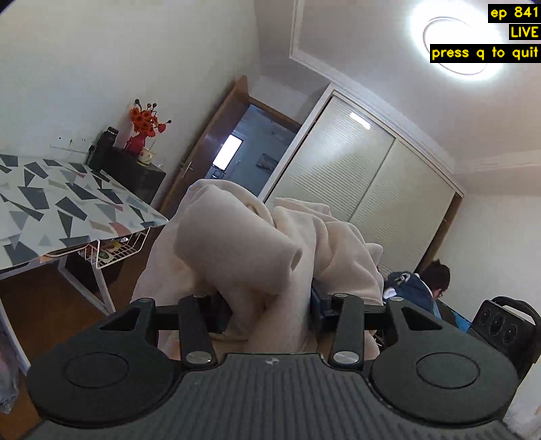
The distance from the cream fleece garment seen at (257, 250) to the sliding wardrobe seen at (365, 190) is 2.26 metres.
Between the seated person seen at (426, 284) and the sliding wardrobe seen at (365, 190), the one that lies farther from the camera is the sliding wardrobe.
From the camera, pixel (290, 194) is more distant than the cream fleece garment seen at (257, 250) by 2.06 metres.
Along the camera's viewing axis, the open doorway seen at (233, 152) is 2.86 metres out.
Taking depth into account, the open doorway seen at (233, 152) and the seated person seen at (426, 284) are 2.43 metres apart.
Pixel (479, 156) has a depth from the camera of 1.69 metres.
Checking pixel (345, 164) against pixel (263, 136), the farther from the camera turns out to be pixel (263, 136).
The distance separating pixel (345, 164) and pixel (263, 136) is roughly 1.11 metres.
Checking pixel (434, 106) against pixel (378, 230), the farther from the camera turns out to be pixel (378, 230).
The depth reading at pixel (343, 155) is 2.14 metres.
